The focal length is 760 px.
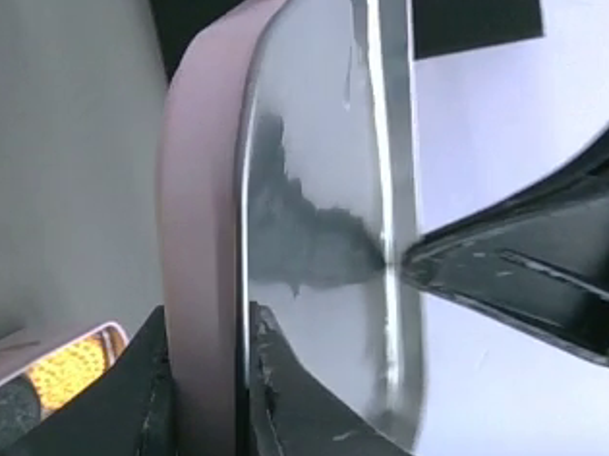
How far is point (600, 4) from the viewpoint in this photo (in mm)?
652

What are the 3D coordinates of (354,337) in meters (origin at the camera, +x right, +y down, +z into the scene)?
(0.015, 0.034, 0.243)

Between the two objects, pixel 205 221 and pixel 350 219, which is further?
pixel 350 219

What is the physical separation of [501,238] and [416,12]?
0.384m

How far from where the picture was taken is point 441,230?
0.285 m

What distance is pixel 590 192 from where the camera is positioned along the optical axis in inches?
10.92

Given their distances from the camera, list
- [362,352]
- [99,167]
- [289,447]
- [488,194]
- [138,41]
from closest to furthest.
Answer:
[289,447] → [362,352] → [99,167] → [138,41] → [488,194]

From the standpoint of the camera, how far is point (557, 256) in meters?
0.281

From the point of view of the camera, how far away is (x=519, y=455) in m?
0.846

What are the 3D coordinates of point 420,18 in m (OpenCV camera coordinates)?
(0.091, -0.168, 0.620)

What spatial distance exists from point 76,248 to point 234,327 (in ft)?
1.375

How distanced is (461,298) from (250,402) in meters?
0.199

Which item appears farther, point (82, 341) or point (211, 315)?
point (82, 341)

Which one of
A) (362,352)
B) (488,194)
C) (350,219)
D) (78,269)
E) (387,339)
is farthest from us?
(488,194)

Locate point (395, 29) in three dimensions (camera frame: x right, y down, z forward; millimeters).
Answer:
(28, -62, 241)

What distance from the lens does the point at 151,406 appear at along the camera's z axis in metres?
0.092

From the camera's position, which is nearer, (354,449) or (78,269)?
(354,449)

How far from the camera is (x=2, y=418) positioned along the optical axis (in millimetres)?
355

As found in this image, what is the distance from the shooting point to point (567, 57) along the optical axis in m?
0.671

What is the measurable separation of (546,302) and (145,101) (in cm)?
42.2

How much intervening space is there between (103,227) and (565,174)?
1.112ft

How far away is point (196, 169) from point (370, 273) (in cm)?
17.0

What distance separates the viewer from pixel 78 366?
0.420 m
